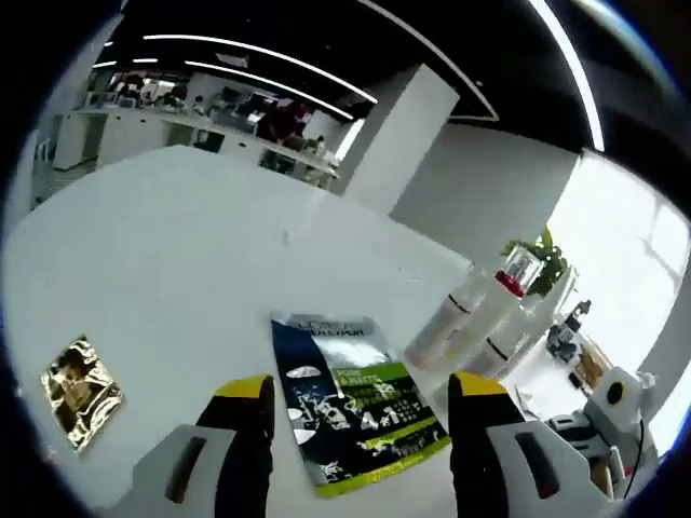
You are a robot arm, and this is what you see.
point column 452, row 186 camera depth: 9.2 feet
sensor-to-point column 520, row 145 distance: 6.5 feet
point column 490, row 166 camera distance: 7.7 feet
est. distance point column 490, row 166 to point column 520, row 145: 1.8 feet
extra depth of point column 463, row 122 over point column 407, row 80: 2.2 feet
